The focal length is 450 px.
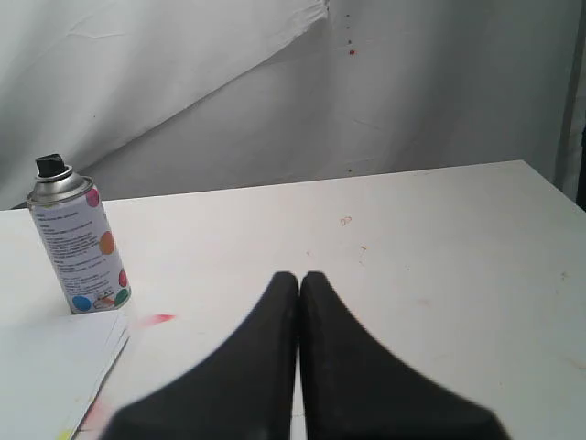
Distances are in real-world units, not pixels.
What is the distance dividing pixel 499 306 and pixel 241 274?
259 millimetres

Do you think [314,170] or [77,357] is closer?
[77,357]

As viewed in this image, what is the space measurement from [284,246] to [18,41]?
0.67 meters

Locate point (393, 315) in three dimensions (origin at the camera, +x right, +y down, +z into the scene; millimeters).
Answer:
(92, 104, 414)

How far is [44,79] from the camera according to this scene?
86.6cm

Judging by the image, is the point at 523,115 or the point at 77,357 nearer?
the point at 77,357

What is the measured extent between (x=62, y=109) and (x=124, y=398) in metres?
0.70

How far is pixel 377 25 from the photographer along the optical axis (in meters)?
0.86

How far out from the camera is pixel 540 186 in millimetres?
604

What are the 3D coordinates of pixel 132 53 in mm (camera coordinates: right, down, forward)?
(-302, -280, 860)

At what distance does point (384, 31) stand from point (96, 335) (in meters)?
0.72

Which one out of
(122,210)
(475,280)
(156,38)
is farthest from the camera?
(156,38)

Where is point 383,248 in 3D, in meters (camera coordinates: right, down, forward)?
(0.103, 0.054, 0.513)

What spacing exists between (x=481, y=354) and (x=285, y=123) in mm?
670

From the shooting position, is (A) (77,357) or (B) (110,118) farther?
(B) (110,118)

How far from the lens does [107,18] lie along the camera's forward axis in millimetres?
834

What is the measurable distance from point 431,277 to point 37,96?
0.81m

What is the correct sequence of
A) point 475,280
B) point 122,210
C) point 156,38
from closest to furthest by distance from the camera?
point 475,280
point 122,210
point 156,38

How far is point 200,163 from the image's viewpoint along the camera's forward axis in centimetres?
97.9

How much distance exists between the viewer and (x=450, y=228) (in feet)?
1.76

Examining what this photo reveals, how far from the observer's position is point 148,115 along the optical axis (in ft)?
3.01

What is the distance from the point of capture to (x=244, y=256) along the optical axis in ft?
1.74

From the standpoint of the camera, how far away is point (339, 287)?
459 millimetres
